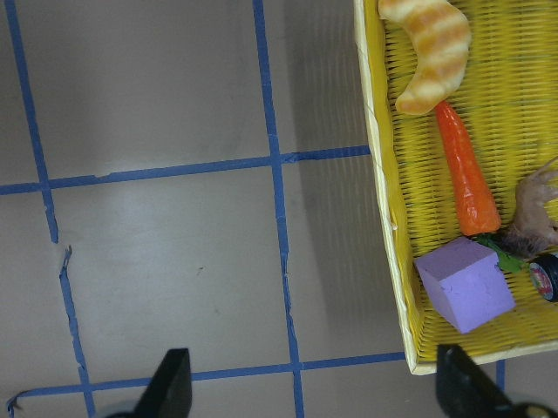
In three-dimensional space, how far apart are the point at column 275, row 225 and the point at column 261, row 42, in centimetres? 18.5
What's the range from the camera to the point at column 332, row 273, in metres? 0.442
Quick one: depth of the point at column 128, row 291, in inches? 17.5
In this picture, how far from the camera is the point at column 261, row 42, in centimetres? 39.6
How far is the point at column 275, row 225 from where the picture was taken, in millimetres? 432
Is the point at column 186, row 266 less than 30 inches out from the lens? yep
